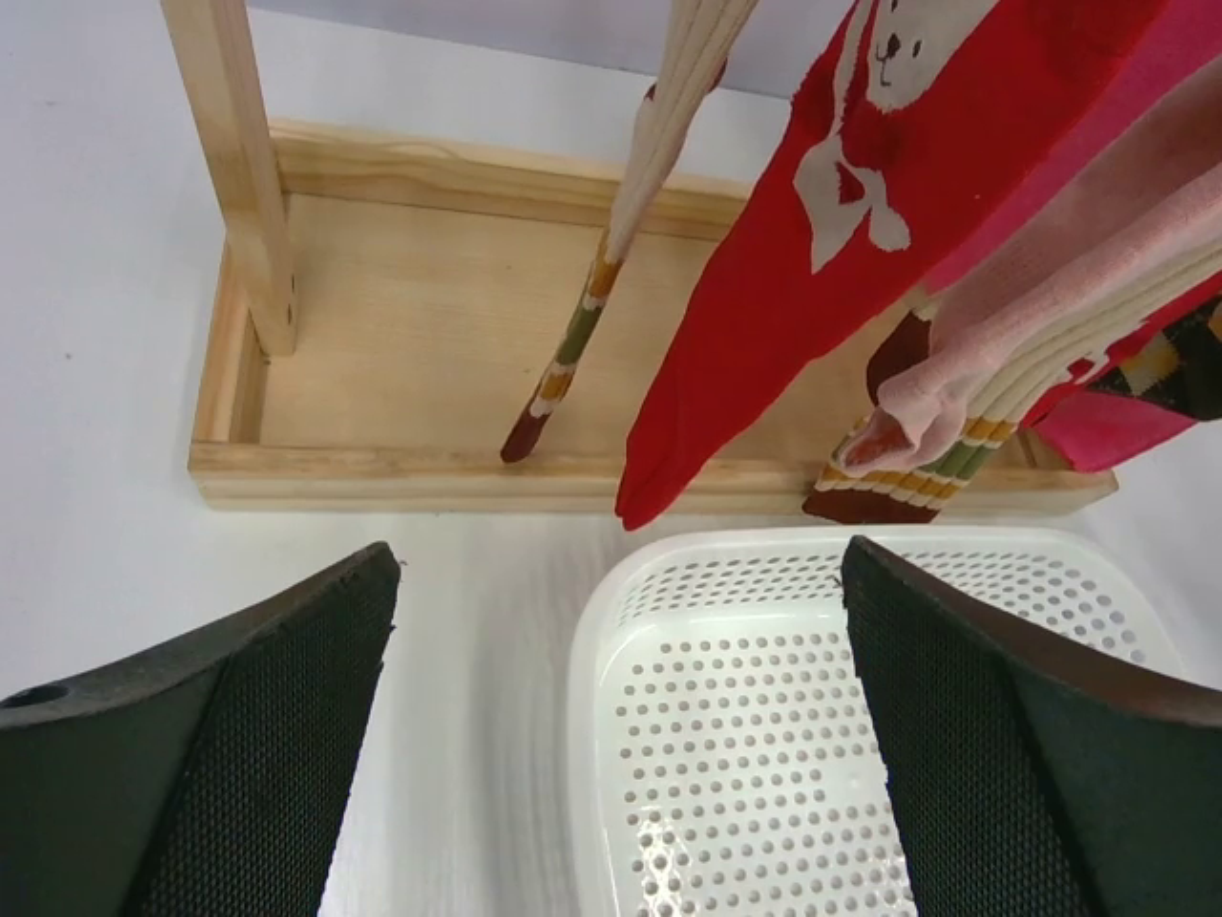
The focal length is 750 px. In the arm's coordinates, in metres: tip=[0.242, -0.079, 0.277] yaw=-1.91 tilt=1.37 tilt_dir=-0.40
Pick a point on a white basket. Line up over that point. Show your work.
White basket: pixel (728, 793)
Going straight down, the gripper lands at: (478, 736)
Offset right in the picture ≈ 0.134 m
Offset up in the picture ≈ -0.025 m
Picture right, in the arm's axes = (cos(yaw), sin(yaw)) = (cos(-1.91), sin(-1.91)) = (-0.333, -0.943)
Picture up, in the arm's axes = (-sin(yaw), cos(yaw)) = (0.943, -0.333)
Move = offset right * picture right + offset up * picture up = 0.134 * (-0.333, -0.943) + (-0.025) * (0.943, -0.333) = (-0.068, -0.118) m
New position = tip + move = (0.242, -0.079) + (-0.068, -0.118) = (0.174, -0.197) m
Length of the move = sqrt((-0.068)^2 + (-0.118)^2) = 0.136 m
Already lined up (within 0.02 m)? 0.136 >= 0.02, so no
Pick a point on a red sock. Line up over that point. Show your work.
Red sock: pixel (909, 138)
Going straight down, the gripper lands at: (478, 736)
Offset right in the picture ≈ 0.054 m
Offset up in the picture ≈ 0.084 m
Picture right, in the arm's axes = (cos(yaw), sin(yaw)) = (cos(-1.91), sin(-1.91)) = (-0.333, -0.943)
Picture up, in the arm's axes = (-sin(yaw), cos(yaw)) = (0.943, -0.333)
Move = offset right * picture right + offset up * picture up = 0.054 * (-0.333, -0.943) + 0.084 * (0.943, -0.333) = (0.061, -0.079) m
New position = tip + move = (0.242, -0.079) + (0.061, -0.079) = (0.303, -0.158) m
Length of the move = sqrt(0.061^2 + (-0.079)^2) = 0.100 m
Already lined up (within 0.02 m)? 0.100 >= 0.02, so no
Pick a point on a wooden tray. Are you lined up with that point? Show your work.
Wooden tray: pixel (440, 253)
Going straight down, the gripper lands at: (478, 736)
Offset right in the picture ≈ -0.052 m
Offset up in the picture ≈ 0.300 m
Picture right, in the arm's axes = (cos(yaw), sin(yaw)) = (cos(-1.91), sin(-1.91)) = (-0.333, -0.943)
Picture up, in the arm's axes = (-sin(yaw), cos(yaw)) = (0.943, -0.333)
Move = offset right * picture right + offset up * picture up = -0.052 * (-0.333, -0.943) + 0.300 * (0.943, -0.333) = (0.300, -0.051) m
New position = tip + move = (0.242, -0.079) + (0.300, -0.051) = (0.542, -0.130) m
Length of the move = sqrt(0.300^2 + (-0.051)^2) = 0.304 m
Lined up (within 0.02 m)? 0.304 >= 0.02, so no
